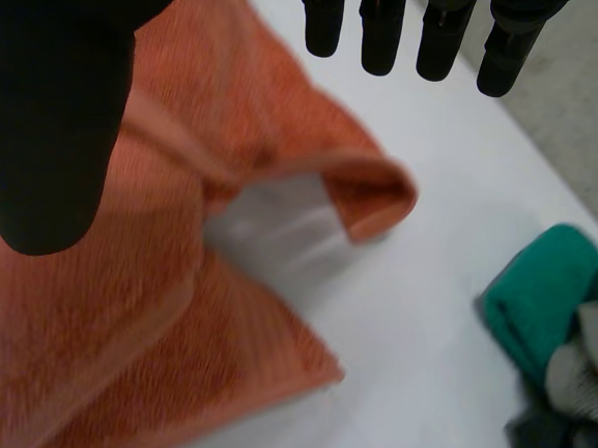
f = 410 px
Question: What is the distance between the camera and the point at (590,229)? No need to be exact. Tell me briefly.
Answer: I'd say 59 cm.

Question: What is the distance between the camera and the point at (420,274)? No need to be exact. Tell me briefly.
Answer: I'd say 34 cm.

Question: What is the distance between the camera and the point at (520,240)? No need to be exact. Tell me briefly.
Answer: I'd say 46 cm.

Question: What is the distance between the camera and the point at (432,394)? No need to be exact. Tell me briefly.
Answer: I'd say 28 cm.

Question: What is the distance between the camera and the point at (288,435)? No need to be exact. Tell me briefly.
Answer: I'd say 23 cm.

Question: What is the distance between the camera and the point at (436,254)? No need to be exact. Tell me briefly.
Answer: I'd say 36 cm.

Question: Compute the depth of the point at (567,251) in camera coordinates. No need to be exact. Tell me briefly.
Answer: The point at (567,251) sits about 42 cm away.

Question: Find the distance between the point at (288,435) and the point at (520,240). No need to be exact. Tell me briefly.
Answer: I'd say 36 cm.

